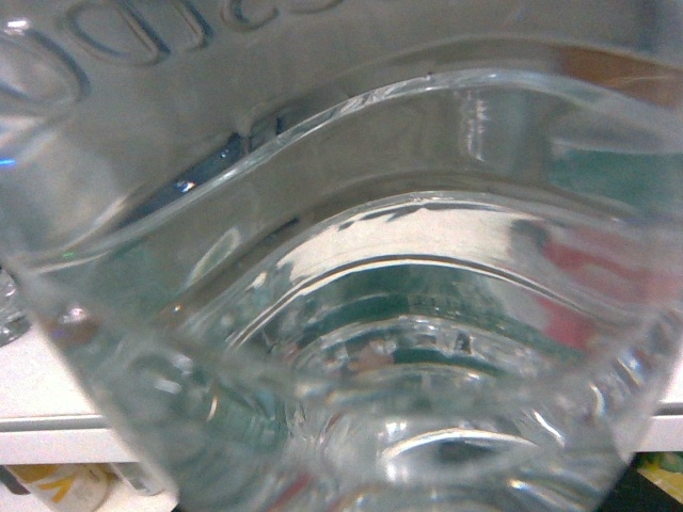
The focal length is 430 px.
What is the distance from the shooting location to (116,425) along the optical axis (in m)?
0.28

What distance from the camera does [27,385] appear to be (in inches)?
14.00

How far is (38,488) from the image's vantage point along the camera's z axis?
0.49 m
